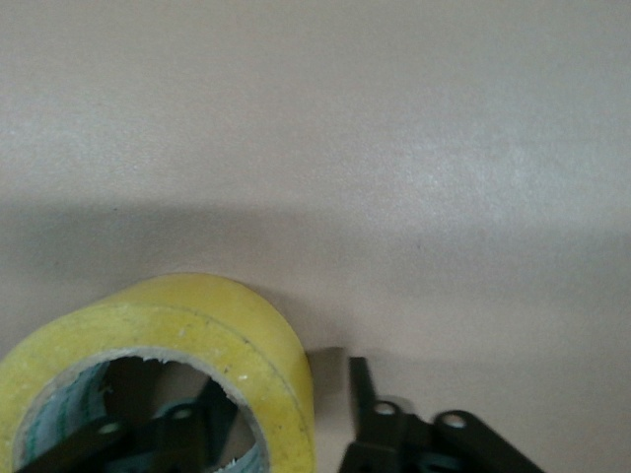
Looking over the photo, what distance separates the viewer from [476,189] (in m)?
0.158

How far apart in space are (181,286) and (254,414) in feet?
0.166

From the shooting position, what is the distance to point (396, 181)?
15.7cm

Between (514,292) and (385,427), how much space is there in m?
0.090

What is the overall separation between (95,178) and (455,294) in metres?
0.156

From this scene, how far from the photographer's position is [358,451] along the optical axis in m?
0.089

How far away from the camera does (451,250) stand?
6.29 inches

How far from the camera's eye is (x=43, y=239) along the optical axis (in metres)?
0.155

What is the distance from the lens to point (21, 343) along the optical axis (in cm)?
11.1

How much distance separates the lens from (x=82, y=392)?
0.141 m

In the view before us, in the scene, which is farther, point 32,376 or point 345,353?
point 345,353

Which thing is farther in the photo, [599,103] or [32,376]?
[599,103]

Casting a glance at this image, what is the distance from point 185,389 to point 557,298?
0.165 m

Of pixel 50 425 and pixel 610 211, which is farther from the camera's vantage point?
pixel 610 211

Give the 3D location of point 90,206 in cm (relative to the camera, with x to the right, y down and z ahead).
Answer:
(-9.3, -1.3, 15.4)

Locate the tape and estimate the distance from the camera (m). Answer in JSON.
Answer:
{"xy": [227, 315], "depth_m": 0.120}

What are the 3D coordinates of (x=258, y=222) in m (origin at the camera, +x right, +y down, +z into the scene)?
(-0.024, -0.007, 0.157)

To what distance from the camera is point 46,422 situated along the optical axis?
121 mm
